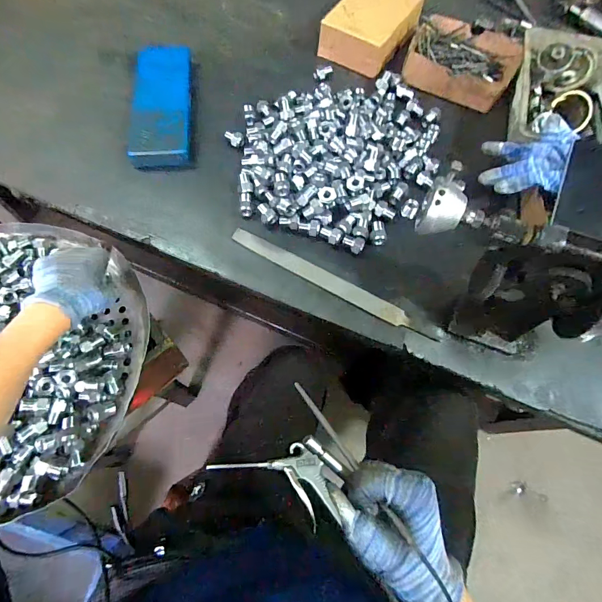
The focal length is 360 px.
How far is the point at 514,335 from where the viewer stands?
18.69 inches

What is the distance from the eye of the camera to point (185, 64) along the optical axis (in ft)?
1.92

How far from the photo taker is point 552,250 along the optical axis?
336 mm

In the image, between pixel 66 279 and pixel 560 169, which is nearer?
pixel 66 279

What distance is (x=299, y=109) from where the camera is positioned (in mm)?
558

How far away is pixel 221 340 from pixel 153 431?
301 millimetres

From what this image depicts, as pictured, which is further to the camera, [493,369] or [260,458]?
[260,458]

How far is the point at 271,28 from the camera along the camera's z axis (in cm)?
69.3

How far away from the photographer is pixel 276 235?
51.0cm

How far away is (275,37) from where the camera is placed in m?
0.68

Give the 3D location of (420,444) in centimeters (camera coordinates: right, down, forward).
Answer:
(16.5, 20.3, 53.7)

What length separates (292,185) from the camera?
0.50 meters

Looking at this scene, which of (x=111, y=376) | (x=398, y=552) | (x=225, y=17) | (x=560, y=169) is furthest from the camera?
(x=225, y=17)

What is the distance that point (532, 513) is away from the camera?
38.71 inches

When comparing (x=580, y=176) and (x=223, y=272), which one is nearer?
(x=223, y=272)

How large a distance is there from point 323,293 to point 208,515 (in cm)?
32.9

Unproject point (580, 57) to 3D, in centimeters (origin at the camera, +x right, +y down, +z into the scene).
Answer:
(45.2, -40.1, 62.2)

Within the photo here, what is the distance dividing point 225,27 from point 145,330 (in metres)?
0.62

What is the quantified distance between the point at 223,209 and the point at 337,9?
1.395ft

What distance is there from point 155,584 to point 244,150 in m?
0.58

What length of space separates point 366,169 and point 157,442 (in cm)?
79.8

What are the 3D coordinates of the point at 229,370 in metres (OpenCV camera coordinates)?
(-0.209, 0.194, 1.009)

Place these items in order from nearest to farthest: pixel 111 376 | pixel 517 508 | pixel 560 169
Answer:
pixel 111 376 < pixel 560 169 < pixel 517 508
